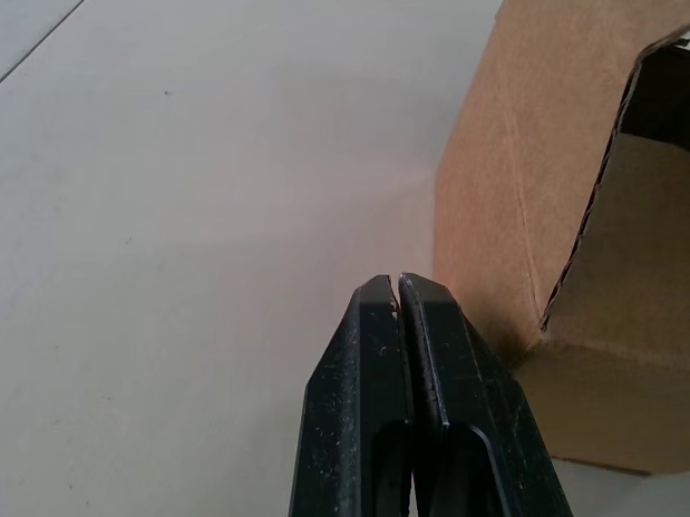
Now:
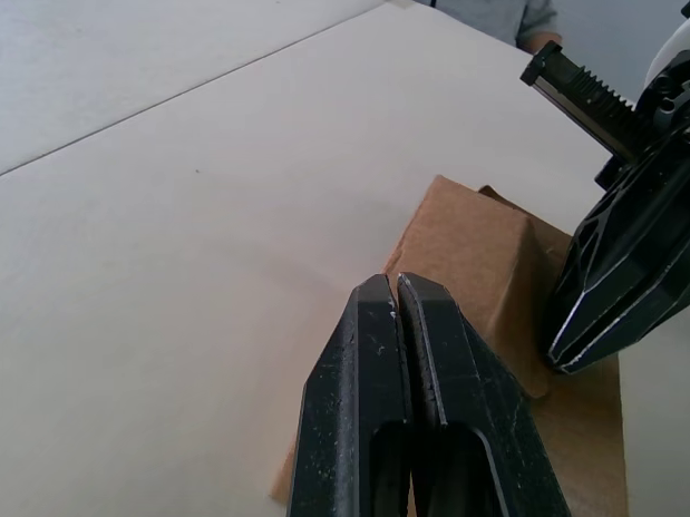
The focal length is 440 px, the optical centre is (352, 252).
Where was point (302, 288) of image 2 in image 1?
[358, 203]
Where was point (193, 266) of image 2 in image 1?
[219, 217]
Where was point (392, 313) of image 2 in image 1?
on the gripper
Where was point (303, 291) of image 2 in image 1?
[361, 207]
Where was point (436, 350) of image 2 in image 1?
on the gripper
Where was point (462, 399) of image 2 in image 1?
on the gripper
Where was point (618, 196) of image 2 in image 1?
moved
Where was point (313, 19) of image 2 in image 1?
out of view
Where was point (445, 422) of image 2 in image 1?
on the gripper
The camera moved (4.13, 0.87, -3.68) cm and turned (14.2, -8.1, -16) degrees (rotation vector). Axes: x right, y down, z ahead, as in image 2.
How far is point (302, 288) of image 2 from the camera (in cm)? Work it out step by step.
Same point in image 1: (358, 203)
Lens distortion: small
Corrected for the turn = (358, 203) rotated by (-14.2, 8.1, 16) degrees = (419, 324)
Shift in x = 419 - 302 = 117 px
Pixels from centre = 419 - 352 = 67 px
Depth = (focal length * move right - pixels from centre * move ahead) / shift = (440 * 4.13 - 67 * (-3.68)) / 117 = (1817.2 - (-246.56)) / 117 = 2063.76 / 117 = 17.6 cm
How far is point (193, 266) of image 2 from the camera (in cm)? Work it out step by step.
Same point in image 1: (219, 217)
Lens distortion: small
Corrected for the turn = (219, 217) rotated by (-14.2, 8.1, 16) degrees = (283, 299)
Shift in x = 283 - 193 = 90 px
Pixels from centre = 283 - 352 = -69 px
Depth = (focal length * move right - pixels from centre * move ahead) / shift = (440 * 4.13 - (-69) * (-3.68)) / 90 = (1817.2 - 253.92) / 90 = 1563.28 / 90 = 17.4 cm
